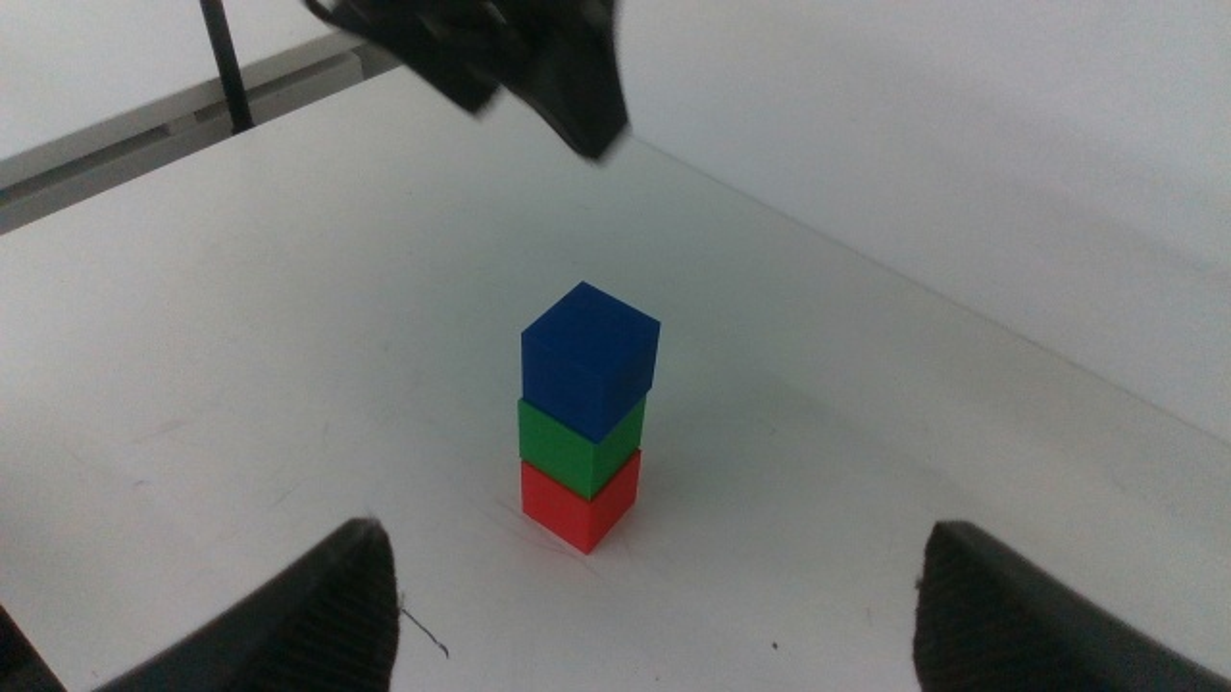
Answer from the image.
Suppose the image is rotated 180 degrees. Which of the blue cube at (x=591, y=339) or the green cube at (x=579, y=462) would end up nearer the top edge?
the green cube
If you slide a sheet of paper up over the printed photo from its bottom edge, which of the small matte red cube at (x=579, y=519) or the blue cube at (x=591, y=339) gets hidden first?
the small matte red cube
